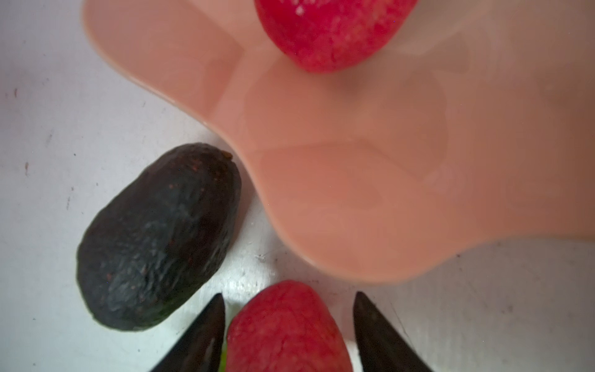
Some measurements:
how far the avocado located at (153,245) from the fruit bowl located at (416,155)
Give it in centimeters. My estimate is 10.3 centimeters.
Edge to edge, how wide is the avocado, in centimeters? Close to 5.3 centimeters.
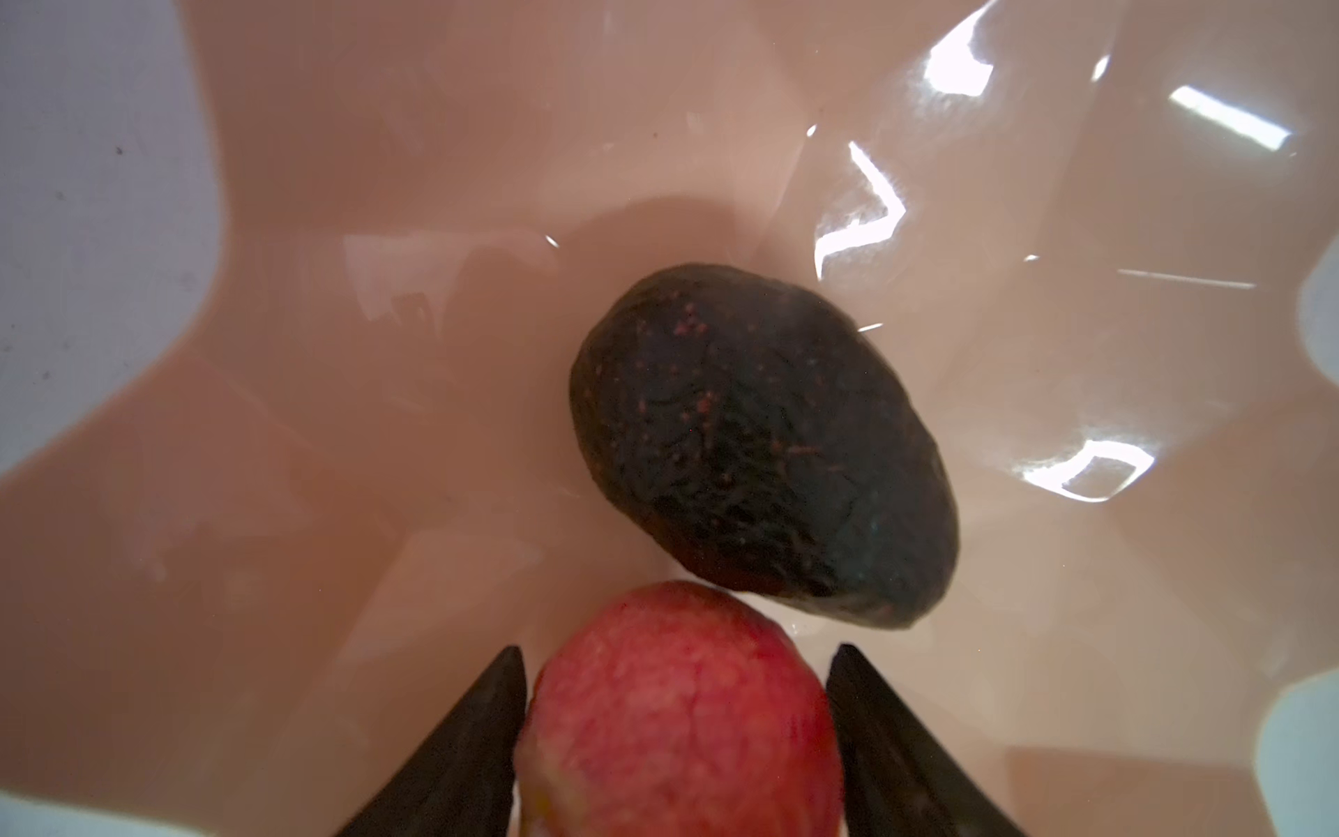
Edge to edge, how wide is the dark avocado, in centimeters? Close to 5.2 centimeters.
